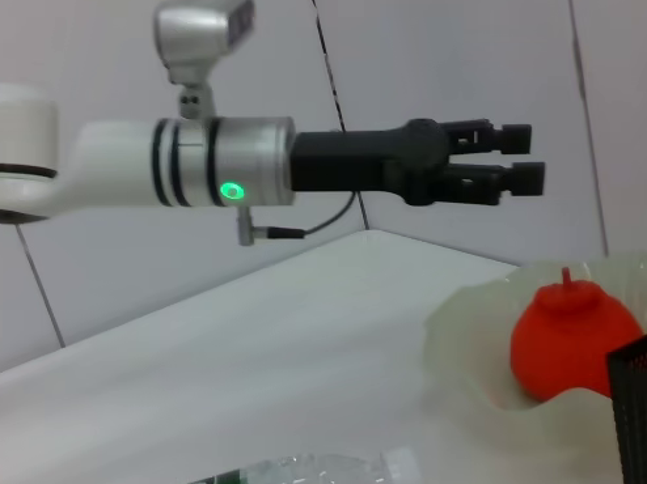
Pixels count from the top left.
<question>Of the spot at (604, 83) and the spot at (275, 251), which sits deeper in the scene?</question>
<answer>spot at (275, 251)</answer>
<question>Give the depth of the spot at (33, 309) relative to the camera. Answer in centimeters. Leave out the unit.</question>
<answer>87.9</answer>
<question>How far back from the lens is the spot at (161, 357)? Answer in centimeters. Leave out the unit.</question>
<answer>78.2</answer>
